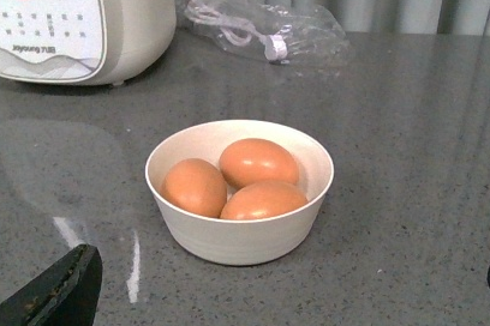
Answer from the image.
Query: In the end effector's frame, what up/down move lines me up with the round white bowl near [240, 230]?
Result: 3.8 inches down
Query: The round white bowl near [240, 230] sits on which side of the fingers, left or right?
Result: left
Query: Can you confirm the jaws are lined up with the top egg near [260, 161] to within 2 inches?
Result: no
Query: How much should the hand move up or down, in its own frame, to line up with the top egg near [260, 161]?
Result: 3.8 inches down
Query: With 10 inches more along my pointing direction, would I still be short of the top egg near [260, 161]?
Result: no
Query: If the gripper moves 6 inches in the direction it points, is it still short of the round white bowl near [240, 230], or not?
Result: no
